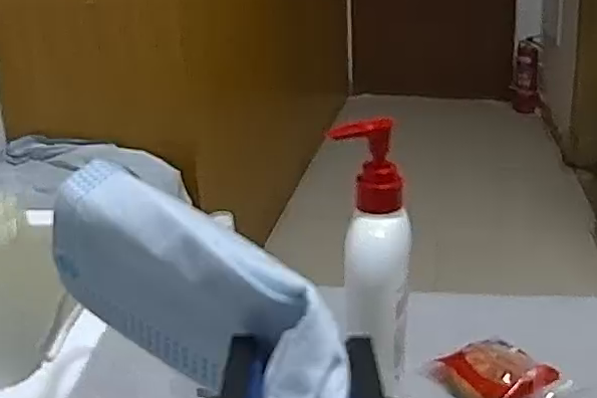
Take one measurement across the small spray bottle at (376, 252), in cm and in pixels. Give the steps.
True size ≈ 3.8 cm
Endpoints: (344, 255), (409, 250)
Size in pixels = sqrt((409 - 344)^2 + (255 - 250)^2) = 65 px
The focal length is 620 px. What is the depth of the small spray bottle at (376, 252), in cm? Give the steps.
Depth = focal length * true size / size in pixels = 620 * 3.8 / 65 = 36.2 cm
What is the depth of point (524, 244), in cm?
211.8
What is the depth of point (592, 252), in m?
2.029
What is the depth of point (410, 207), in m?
2.438
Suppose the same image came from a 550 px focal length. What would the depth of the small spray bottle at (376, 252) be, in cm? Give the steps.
Depth = focal length * true size / size in pixels = 550 * 3.8 / 65 = 32.2 cm
